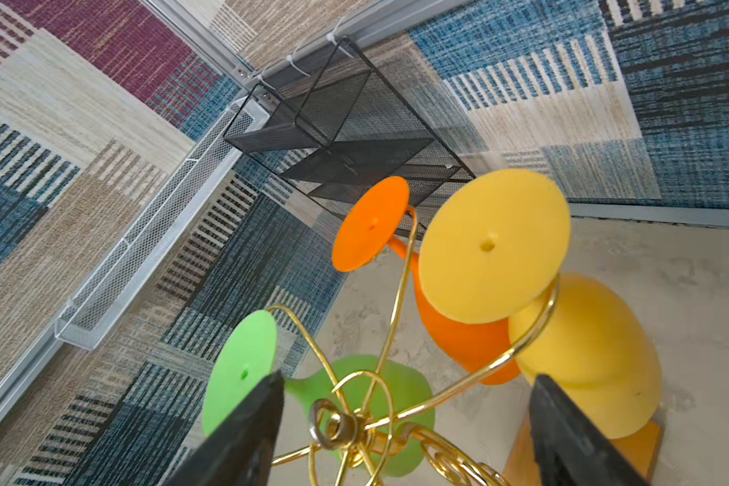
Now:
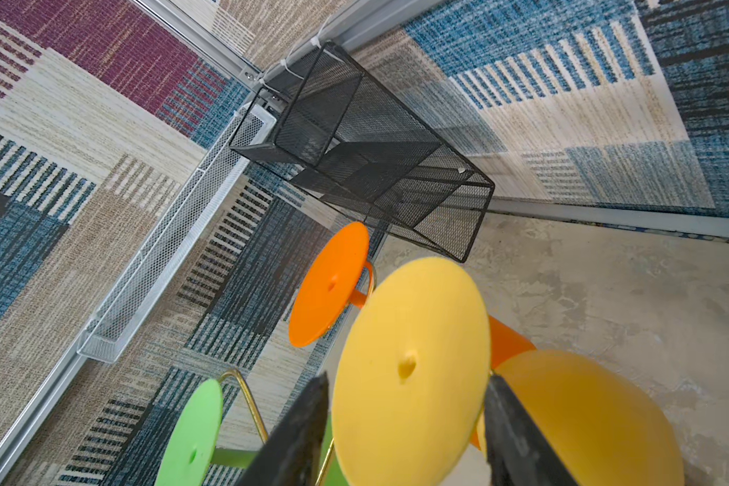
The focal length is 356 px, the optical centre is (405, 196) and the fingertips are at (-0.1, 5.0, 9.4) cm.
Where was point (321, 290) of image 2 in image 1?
[362, 230]
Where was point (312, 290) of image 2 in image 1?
[352, 231]
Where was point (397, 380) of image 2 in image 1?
[480, 252]
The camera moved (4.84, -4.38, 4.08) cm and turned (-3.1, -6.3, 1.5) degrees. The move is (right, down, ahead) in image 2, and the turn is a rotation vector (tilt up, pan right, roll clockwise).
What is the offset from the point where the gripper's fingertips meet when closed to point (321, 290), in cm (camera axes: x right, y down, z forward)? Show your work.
Match in image 1: (362, 230)
Lens distortion: small
Corrected for the turn = (362, 230) rotated by (3.1, 6.3, -1.5) degrees = (402, 211)
Parallax in x = 402 - 321 = 81 px
Pixels from centre = 402 - 405 = -3 px
Depth = (focal length * move right - pixels from centre * move ahead) / parallax = (356 * 4.84 - (-3) * 4.08) / 81 = (1723.04 - (-12.24)) / 81 = 1735.28 / 81 = 21.4 cm
Right of the camera ~ -5.1 cm
Down from the camera ~ 5.3 cm
Offset = (right, down, depth) - fingertips = (-5.1, 5.3, 21.4) - (-0.1, 5.0, 9.4) = (-5.0, 0.3, 12.0) cm
Would closing now pinch that exact spot? no
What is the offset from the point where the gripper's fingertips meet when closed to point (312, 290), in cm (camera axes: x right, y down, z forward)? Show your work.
Match in image 1: (352, 231)
Lens distortion: small
Corrected for the turn = (352, 231) rotated by (3.1, 6.3, -1.5) degrees = (392, 212)
Parallax in x = 392 - 312 = 80 px
Pixels from centre = 392 - 405 = -13 px
Depth = (focal length * move right - pixels from centre * move ahead) / parallax = (356 * 4.84 - (-13) * 4.08) / 80 = (1723.04 - (-53.04)) / 80 = 1776.08 / 80 = 22.2 cm
Right of the camera ~ -5.8 cm
Down from the camera ~ 5.5 cm
Offset = (right, down, depth) - fingertips = (-5.8, 5.5, 22.2) - (-0.1, 5.0, 9.4) = (-5.7, 0.5, 12.8) cm
Would closing now pinch that exact spot? no
